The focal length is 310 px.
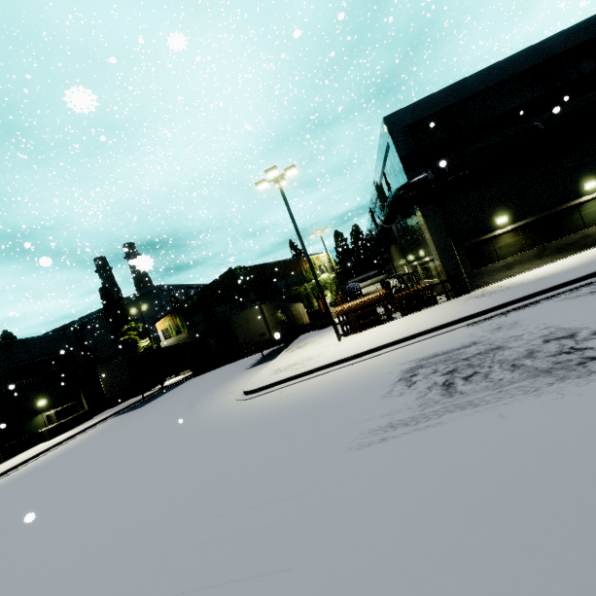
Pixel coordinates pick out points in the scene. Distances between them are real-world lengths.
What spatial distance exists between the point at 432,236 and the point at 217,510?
54.8 ft

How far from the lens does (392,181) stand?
2252 centimetres

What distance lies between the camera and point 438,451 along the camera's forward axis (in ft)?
15.7

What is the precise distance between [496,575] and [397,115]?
786 inches

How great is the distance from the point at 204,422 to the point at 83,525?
5209 millimetres

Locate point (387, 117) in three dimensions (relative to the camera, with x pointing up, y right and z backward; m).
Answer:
(10.24, 5.09, -17.69)

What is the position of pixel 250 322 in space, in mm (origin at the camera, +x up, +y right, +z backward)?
(-1750, -3387, -22308)

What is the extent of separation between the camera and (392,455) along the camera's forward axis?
16.9 ft

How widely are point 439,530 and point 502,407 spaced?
2.78 m

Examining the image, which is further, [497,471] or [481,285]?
[481,285]

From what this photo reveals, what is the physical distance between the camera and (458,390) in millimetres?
6544

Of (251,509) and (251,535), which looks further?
(251,509)

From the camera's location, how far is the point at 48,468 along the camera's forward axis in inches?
599

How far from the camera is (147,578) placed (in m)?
4.52

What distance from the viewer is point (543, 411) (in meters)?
4.73

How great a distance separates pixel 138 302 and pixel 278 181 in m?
51.0

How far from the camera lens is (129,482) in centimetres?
878

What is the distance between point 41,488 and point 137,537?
9.60 meters

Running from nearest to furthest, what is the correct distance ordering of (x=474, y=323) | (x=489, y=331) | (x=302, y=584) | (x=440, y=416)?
(x=302, y=584)
(x=440, y=416)
(x=489, y=331)
(x=474, y=323)

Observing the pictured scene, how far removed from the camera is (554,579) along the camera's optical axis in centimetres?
252

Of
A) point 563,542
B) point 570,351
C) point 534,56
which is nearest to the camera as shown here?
point 563,542

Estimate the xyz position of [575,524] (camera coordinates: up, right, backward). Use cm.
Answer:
(-216, 264, -289)

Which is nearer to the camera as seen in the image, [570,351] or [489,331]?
[570,351]
